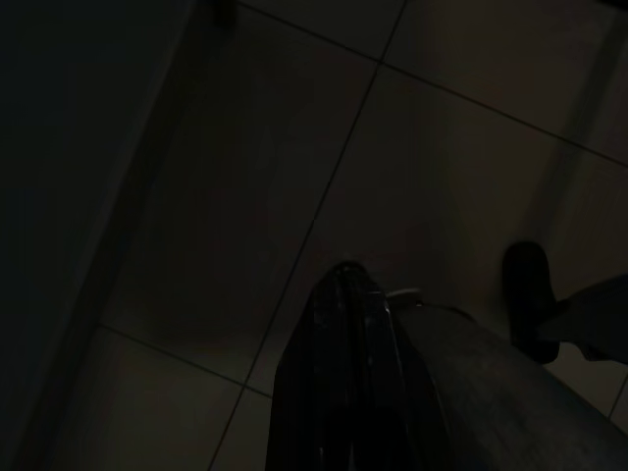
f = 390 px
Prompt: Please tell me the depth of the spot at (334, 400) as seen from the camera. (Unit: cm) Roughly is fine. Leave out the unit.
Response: 7

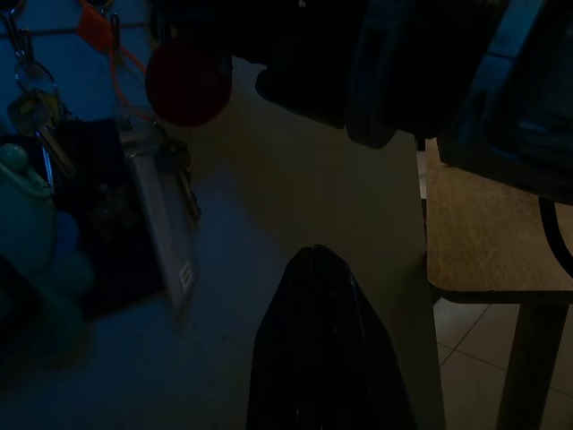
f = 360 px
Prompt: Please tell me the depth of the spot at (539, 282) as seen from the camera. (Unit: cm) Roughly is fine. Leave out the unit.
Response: 37

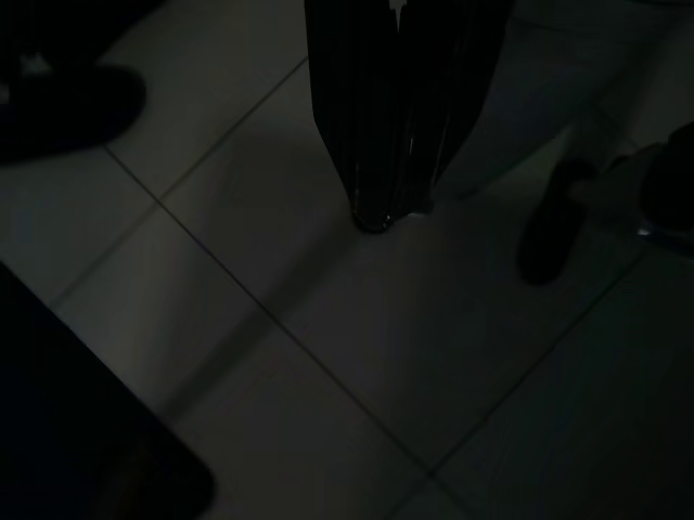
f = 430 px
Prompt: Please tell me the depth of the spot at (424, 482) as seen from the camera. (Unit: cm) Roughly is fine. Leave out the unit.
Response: 67

